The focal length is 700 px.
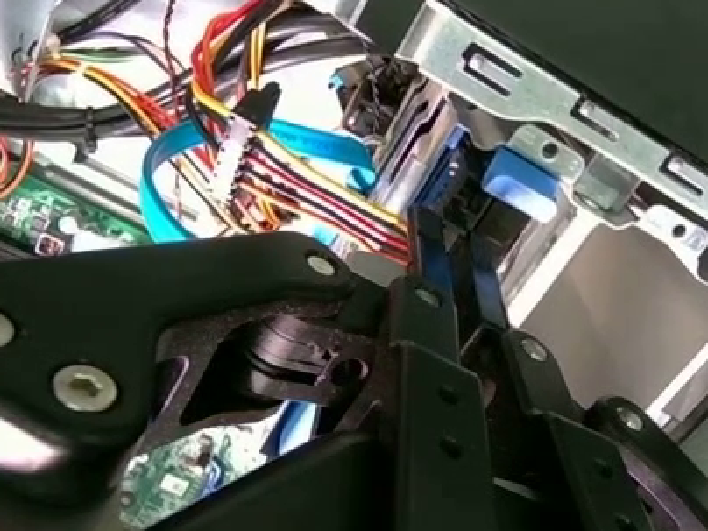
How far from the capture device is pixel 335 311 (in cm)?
11.3

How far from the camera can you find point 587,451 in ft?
0.309

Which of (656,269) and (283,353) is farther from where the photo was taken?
(656,269)

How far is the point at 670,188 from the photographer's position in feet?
0.454

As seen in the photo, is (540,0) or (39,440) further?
(540,0)

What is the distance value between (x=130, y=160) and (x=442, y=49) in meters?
0.215

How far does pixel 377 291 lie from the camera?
0.125 meters

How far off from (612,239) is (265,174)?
0.555 ft

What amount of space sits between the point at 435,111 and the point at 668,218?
0.238 ft

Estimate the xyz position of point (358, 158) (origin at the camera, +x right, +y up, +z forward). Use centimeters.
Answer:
(0.2, 3.1, 20.6)

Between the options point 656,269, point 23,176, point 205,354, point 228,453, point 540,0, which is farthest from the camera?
point 228,453

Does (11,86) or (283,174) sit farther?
(11,86)

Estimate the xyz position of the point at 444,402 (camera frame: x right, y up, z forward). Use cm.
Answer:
(1.2, -1.8, 9.1)

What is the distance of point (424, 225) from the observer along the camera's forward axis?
15.0 cm

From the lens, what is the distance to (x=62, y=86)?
307 millimetres

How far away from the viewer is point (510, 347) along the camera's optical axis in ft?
0.399

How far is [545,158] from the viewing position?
14.8 centimetres

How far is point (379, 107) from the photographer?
26.3cm

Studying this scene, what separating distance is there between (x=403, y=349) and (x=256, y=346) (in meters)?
0.025

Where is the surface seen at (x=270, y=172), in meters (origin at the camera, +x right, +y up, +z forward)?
(-0.018, 0.020, 0.153)

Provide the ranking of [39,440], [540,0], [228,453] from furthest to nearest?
[228,453] > [540,0] > [39,440]

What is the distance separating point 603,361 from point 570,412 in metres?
0.134

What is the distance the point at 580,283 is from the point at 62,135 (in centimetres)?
20.5
